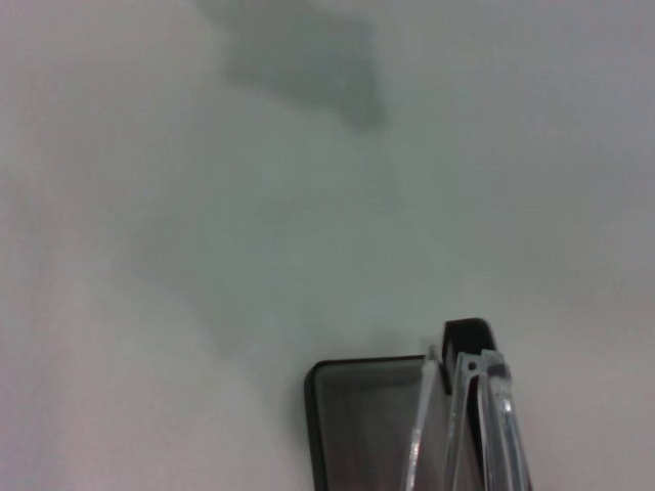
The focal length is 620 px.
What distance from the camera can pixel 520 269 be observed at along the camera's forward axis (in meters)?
0.375

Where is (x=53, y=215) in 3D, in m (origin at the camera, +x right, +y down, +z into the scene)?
(-0.138, -0.016, 0.307)

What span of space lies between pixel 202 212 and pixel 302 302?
0.072 meters

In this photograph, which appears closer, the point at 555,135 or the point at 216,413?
the point at 216,413

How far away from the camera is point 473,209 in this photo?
15.04 inches

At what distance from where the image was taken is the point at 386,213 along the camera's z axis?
361mm

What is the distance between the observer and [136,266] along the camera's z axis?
1.008 feet

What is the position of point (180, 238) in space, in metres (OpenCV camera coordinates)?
(-0.079, -0.004, 0.320)

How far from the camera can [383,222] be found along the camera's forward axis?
1.174 feet

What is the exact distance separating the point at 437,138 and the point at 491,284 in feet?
0.331

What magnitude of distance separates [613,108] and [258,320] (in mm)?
311

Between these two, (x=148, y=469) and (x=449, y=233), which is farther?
(x=449, y=233)

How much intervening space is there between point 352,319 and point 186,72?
0.174 m

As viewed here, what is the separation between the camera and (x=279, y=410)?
0.978 ft

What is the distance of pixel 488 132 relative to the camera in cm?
41.4

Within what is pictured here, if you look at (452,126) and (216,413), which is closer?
(216,413)

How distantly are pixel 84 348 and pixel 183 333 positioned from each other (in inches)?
1.73

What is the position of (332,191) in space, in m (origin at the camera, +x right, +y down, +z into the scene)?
(-0.001, -0.032, 0.357)

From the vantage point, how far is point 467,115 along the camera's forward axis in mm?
414

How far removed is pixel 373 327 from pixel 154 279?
4.51 inches

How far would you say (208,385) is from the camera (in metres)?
0.295
